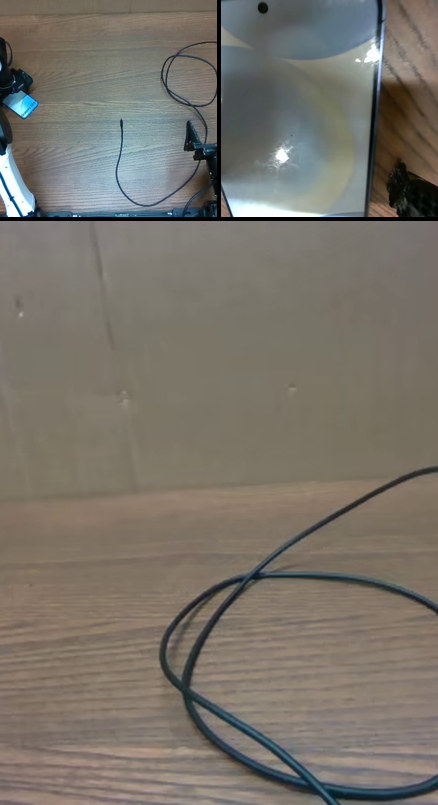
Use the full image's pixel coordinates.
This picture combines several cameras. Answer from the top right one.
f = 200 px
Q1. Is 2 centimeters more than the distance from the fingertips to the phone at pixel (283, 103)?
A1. no

